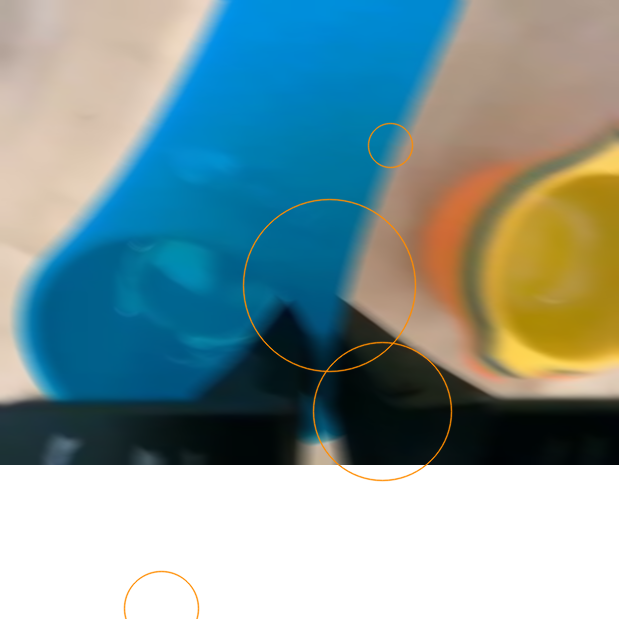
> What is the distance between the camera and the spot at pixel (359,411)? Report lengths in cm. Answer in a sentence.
The camera is separated from the spot at pixel (359,411) by 6.8cm.
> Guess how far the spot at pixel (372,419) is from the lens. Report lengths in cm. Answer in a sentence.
The camera sees the spot at pixel (372,419) at a depth of 6.3cm.
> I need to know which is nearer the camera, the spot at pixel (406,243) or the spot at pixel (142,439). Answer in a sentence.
Of the spot at pixel (406,243) and the spot at pixel (142,439), the one in front from the camera's view is the spot at pixel (142,439).
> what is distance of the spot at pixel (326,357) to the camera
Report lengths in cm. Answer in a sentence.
The distance from the camera to the spot at pixel (326,357) is 8.6cm.
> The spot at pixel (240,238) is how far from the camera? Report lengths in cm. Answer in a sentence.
The camera sees the spot at pixel (240,238) at a depth of 7.8cm.
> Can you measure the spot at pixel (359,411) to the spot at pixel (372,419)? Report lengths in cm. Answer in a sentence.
The 3D distance between the spot at pixel (359,411) and the spot at pixel (372,419) comes to 0.6cm.
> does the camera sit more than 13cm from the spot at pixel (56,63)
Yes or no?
Yes
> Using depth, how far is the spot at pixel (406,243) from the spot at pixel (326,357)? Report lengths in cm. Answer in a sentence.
The segment joining the spot at pixel (406,243) and the spot at pixel (326,357) has a length of 12.5cm.
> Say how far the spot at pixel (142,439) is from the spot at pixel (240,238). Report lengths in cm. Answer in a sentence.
A straight line from the spot at pixel (142,439) to the spot at pixel (240,238) would be 4.7cm long.
